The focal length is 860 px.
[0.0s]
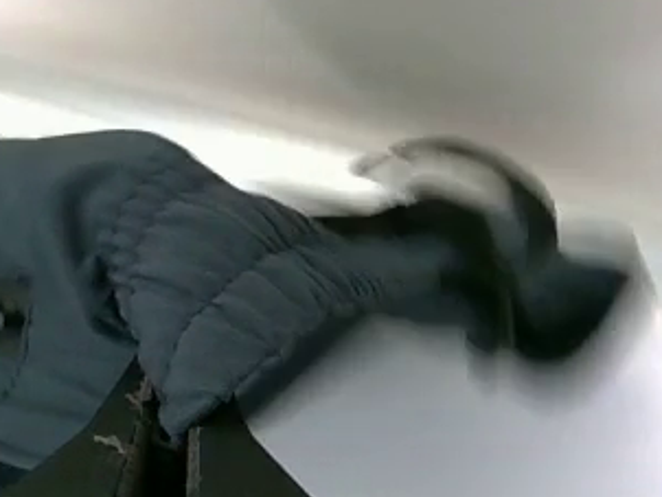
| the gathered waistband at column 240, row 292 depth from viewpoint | 14 cm |
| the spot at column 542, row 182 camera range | 47 cm |
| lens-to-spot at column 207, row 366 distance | 12 cm |
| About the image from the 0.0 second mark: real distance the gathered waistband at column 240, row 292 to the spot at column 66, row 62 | 49 cm |
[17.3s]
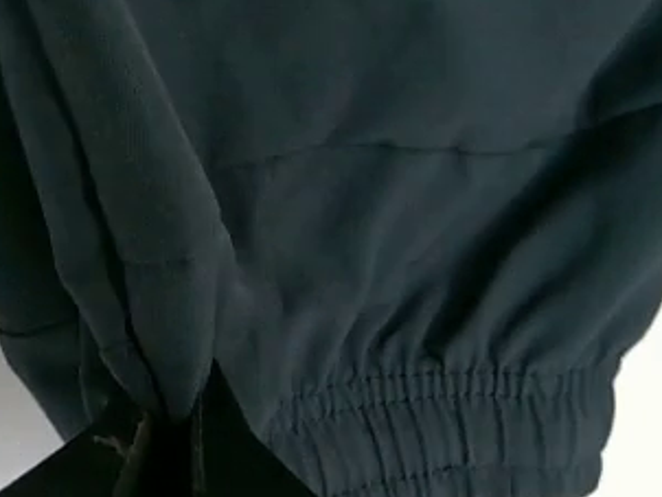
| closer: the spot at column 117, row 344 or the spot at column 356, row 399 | The spot at column 117, row 344 |
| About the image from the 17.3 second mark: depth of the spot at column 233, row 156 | 18 cm |
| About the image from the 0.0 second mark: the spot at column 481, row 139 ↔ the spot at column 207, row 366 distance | 35 cm |
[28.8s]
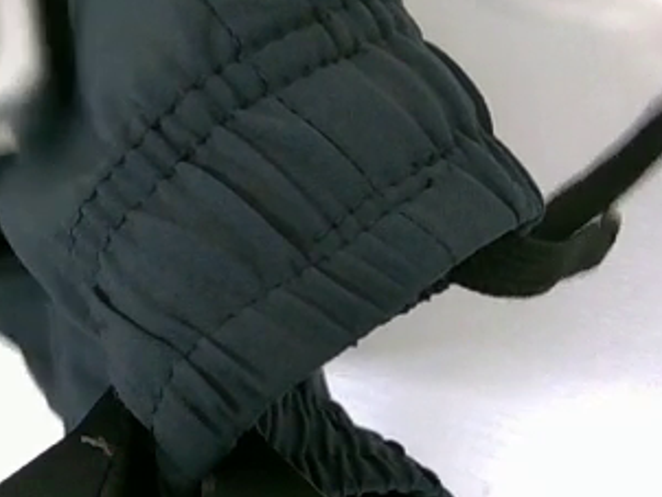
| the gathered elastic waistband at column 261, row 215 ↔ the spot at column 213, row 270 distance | 1 cm |
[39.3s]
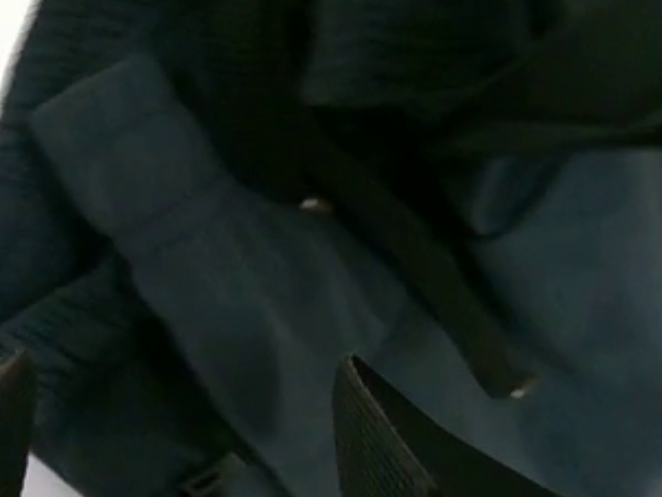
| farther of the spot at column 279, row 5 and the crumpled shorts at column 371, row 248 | The crumpled shorts at column 371, row 248 |
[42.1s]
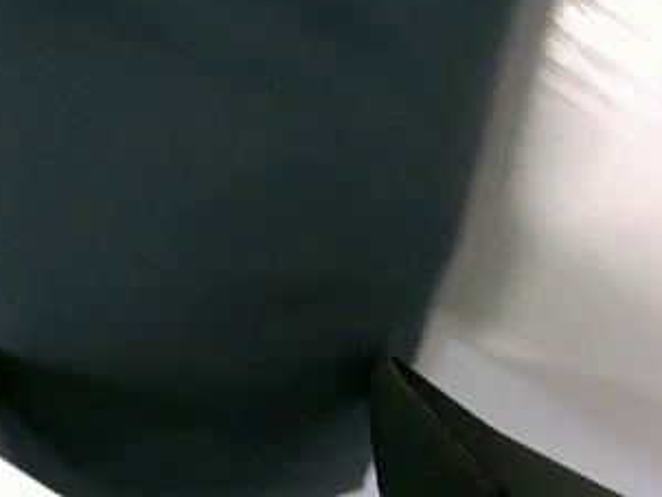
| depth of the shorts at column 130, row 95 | 15 cm |
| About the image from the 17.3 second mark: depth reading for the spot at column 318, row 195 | 19 cm |
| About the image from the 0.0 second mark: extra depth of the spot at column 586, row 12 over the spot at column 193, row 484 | 24 cm |
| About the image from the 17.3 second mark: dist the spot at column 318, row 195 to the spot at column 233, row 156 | 2 cm |
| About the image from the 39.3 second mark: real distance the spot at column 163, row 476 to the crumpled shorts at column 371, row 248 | 8 cm |
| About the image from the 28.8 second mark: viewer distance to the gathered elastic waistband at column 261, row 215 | 11 cm |
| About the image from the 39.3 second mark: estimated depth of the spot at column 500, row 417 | 26 cm |
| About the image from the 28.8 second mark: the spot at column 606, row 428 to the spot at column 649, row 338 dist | 4 cm |
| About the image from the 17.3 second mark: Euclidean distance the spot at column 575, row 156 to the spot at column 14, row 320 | 15 cm |
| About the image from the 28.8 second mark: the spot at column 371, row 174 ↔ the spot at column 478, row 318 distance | 21 cm |
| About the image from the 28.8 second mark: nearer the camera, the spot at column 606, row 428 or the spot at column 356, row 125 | The spot at column 356, row 125 |
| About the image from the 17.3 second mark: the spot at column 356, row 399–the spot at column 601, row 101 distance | 10 cm |
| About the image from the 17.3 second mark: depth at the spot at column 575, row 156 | 23 cm |
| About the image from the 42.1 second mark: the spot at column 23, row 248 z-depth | 15 cm |
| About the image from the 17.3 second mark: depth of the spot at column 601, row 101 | 23 cm |
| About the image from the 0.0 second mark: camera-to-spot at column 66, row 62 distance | 58 cm |
